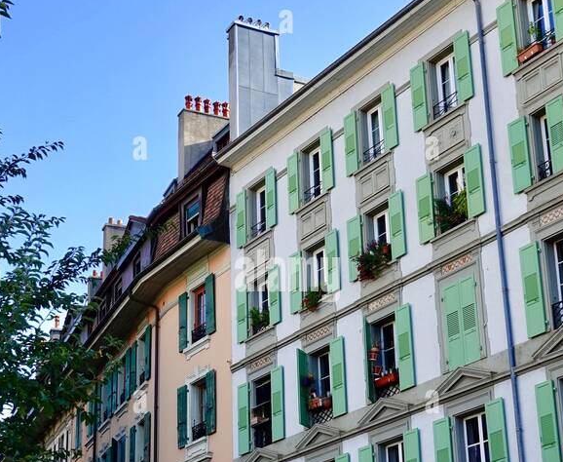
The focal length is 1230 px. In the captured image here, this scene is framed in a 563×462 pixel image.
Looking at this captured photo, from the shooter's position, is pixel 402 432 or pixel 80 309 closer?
pixel 80 309

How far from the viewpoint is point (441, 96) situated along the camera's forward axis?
2974cm

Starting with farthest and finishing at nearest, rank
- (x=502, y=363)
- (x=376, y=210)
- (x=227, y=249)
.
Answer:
(x=227, y=249) → (x=376, y=210) → (x=502, y=363)

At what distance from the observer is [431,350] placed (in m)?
27.4

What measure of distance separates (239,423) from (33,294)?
20169 mm

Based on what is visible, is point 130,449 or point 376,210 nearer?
point 376,210

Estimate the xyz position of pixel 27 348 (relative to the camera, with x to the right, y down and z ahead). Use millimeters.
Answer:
(-2800, 1296, 13541)

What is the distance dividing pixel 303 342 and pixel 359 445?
394 cm

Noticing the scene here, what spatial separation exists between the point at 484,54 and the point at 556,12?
7.55ft

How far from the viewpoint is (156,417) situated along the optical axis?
39340mm

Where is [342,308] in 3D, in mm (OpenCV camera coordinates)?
(1512, 1924, 30497)

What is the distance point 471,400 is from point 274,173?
11419mm

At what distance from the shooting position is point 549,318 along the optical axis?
2457cm

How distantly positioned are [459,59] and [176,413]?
48.7 ft

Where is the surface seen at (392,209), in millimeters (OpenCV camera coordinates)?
(2653, -518, 29639)

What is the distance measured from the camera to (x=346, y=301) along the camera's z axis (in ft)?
100

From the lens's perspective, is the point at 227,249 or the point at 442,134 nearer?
the point at 442,134

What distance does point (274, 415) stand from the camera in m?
32.0

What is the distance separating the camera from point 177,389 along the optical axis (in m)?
38.0

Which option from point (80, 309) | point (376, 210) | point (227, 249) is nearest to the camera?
point (80, 309)

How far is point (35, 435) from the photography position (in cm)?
1471

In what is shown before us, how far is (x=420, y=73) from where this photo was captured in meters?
30.1

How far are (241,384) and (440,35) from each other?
10.9 metres
